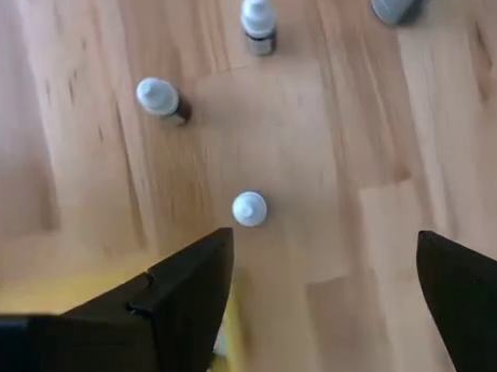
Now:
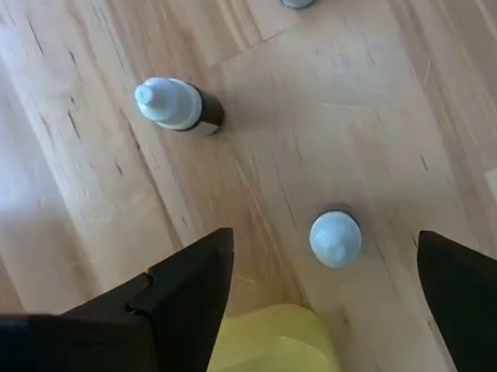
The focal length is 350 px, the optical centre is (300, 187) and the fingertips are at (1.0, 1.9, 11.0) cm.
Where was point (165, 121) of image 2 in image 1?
[152, 108]
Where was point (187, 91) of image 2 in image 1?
[171, 91]
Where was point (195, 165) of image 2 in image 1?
[161, 144]
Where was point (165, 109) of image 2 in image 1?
[155, 100]
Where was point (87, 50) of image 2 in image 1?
[97, 43]
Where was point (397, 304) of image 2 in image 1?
[285, 264]
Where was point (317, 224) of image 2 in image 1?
[240, 198]
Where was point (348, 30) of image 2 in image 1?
[289, 78]
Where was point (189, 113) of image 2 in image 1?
[169, 107]
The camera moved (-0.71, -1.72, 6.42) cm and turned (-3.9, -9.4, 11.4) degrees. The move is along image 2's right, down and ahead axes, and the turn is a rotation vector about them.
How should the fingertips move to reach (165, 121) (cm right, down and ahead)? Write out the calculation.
Match in image 1: (152, 108)
Lens distortion: small
With the camera's turn undone = (152, 108) rotated by (3.9, 9.4, -11.4) degrees = (200, 112)
Disparity in x = 200 - 165 = 35 px
Pixels from centre = 200 - 300 = -100 px
Depth = (focal length · move right - pixels from centre · move ahead) / disparity = (350 · (-0.71) - (-100) · 6.42) / 35 = (-248.5 - (-642)) / 35 = 393.5 / 35 = 11.2 cm
Right of the camera = (x - centre x) · depth / focal length = (165 - 300) · 11.2 / 350 = -4.3 cm
Down from the camera = (y - centre y) · depth / focal length = (121 - 187) · 11.2 / 350 = -2.1 cm
From the fingertips = (right, down, depth) - fingertips = (-4.3, -2.1, 11.2) - (1.0, 1.9, 11.0) = (-5.3, -4.0, 0.2) cm
Between the fingers? no
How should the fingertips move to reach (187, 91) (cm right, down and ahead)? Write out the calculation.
Match in image 1: (171, 91)
Lens distortion: small
With the camera's turn undone = (171, 91) rotated by (3.9, 9.4, -11.4) degrees = (213, 92)
Disparity in x = 213 - 187 = 26 px
Pixels from centre = 213 - 300 = -87 px
Depth = (focal length · move right - pixels from centre · move ahead) / disparity = (350 · (-0.71) - (-87) · 6.42) / 26 = (-248.5 - (-558.54)) / 26 = 310.04 / 26 = 11.9 cm
Right of the camera = (x - centre x) · depth / focal length = (187 - 300) · 11.9 / 350 = -3.8 cm
Down from the camera = (y - centre y) · depth / focal length = (91 - 187) · 11.9 / 350 = -3.3 cm
From the fingertips = (right, down, depth) - fingertips = (-3.8, -3.3, 11.9) - (1.0, 1.9, 11.0) = (-4.8, -5.2, 0.9) cm
Between the fingers? no
